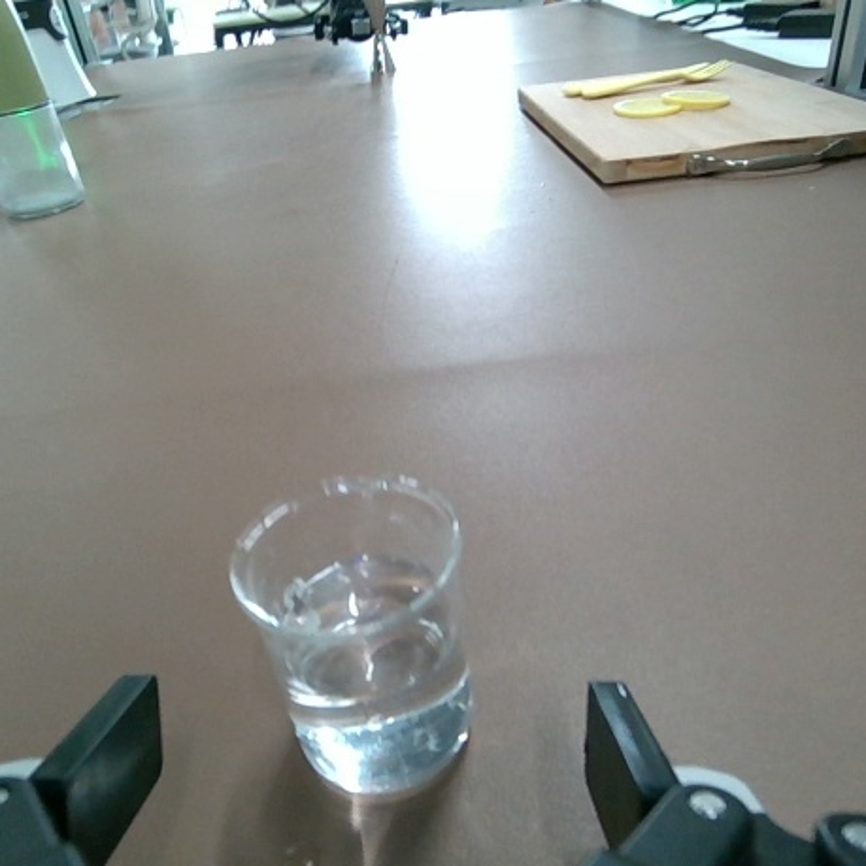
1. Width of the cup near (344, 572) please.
1.9in wide.
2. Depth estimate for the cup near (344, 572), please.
It's roughly 8.3in from the lens.
